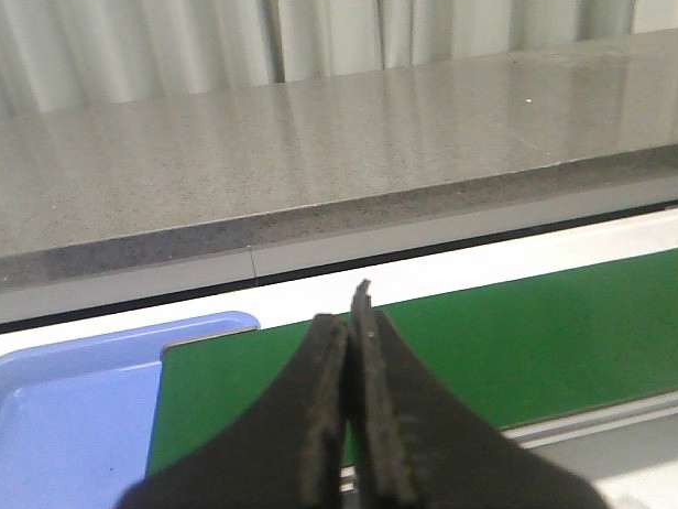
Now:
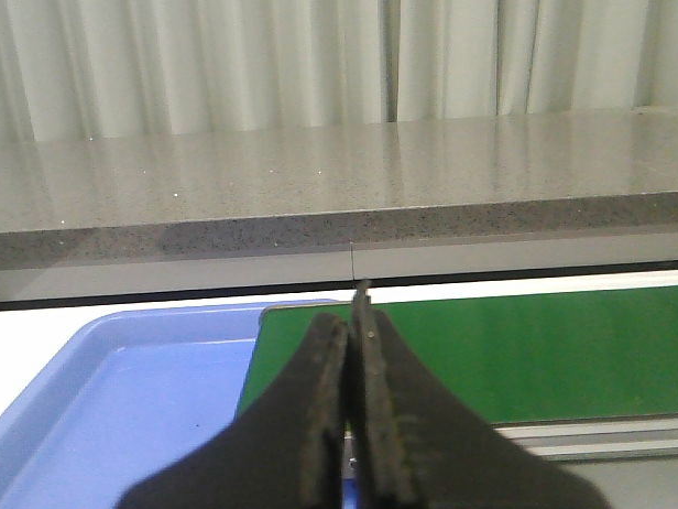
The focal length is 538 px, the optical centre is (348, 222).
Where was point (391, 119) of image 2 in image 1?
[279, 79]
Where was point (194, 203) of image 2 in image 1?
[75, 217]
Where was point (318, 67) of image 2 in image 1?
[195, 29]
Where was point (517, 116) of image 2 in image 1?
[404, 69]
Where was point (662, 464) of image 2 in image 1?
hidden
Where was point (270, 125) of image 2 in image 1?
[150, 93]
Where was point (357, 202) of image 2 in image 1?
[249, 202]
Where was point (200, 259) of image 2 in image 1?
[92, 280]
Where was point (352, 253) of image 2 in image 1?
[250, 255]
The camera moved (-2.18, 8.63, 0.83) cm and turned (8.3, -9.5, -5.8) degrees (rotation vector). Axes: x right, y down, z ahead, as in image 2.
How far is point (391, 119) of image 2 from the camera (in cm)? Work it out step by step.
Match in image 1: (279, 79)
Lens distortion: small
Corrected for the turn = (279, 79) rotated by (-8.3, 9.5, 5.8) degrees = (380, 159)
Shift in y = 159 - 119 = 40 px
Pixels from centre = 159 - 222 = -63 px
Depth = (focal length · move down - pixels from centre · move ahead) / shift = (538 · 8.63 - (-63) · 0.83) / 40 = (4642.94 - (-52.29)) / 40 = 4695.23 / 40 = 117.4 cm
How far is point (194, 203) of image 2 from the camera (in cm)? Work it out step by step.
Match in image 1: (75, 217)
Lens distortion: small
Corrected for the turn = (75, 217) rotated by (-8.3, 9.5, 5.8) degrees = (176, 271)
Shift in y = 271 - 203 = 68 px
Pixels from centre = 271 - 222 = 49 px
Depth = (focal length · move down - pixels from centre · move ahead) / shift = (538 · 8.63 - 49 · 0.83) / 68 = (4642.94 - 40.67) / 68 = 4602.27 / 68 = 67.7 cm
